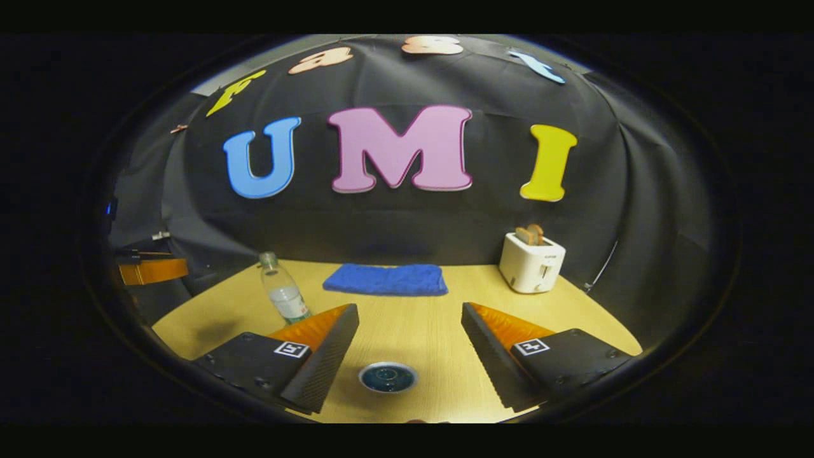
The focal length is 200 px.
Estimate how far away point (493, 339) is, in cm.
9.0
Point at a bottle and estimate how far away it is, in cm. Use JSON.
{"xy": [285, 296], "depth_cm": 29.1}
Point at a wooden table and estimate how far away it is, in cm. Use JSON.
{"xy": [432, 331], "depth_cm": 39.3}
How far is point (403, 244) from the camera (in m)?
0.651
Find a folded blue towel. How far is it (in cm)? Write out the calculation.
Pixel: (385, 280)
Opposite edges: (325, 280), (444, 281)
Span in the image = √((444 - 325)² + (281 - 280)²) = 119 px
Real span ≈ 35.7 cm
Depth = focal length × real span / span in the image = 200 × 35.7 / 119 = 60.0 cm
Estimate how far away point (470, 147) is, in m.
0.507
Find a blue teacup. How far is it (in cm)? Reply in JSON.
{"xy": [388, 376], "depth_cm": 24.8}
